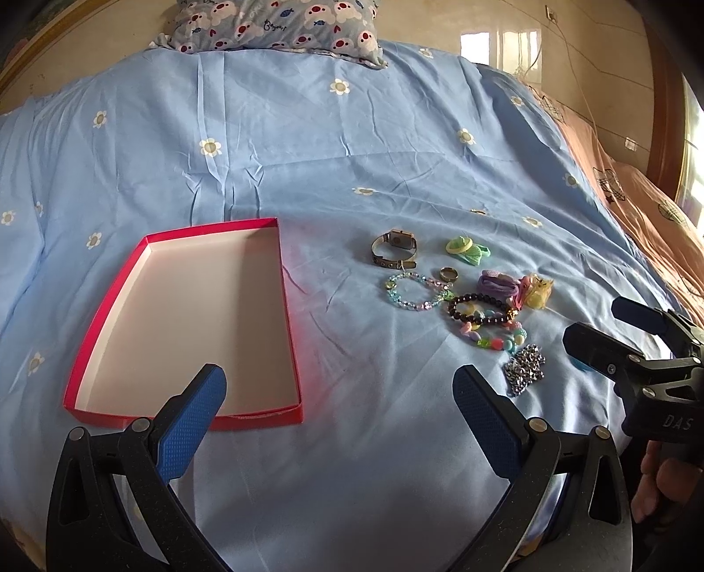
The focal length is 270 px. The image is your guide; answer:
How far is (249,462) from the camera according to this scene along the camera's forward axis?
0.147 m

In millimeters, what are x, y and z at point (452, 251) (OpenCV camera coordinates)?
(145, -49, 321)

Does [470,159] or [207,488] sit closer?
[207,488]

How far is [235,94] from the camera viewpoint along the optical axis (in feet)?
1.451

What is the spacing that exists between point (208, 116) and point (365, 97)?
13.92 inches

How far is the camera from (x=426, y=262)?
320 millimetres

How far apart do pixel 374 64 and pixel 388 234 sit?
0.497m

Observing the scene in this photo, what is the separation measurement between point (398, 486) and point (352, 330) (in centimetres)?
13.9

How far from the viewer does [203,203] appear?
456 millimetres

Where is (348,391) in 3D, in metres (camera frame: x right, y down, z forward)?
(0.007, 0.075, 0.191)

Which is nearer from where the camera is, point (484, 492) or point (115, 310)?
point (484, 492)

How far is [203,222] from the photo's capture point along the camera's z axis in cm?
43.6

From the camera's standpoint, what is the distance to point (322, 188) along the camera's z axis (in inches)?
19.37

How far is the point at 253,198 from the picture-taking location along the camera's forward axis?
1.547 feet

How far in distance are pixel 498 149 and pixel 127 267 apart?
82.7 centimetres

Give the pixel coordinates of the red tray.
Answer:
(291, 335)

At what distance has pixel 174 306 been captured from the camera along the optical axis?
10.18 inches

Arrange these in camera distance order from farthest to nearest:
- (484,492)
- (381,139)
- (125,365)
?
1. (381,139)
2. (125,365)
3. (484,492)
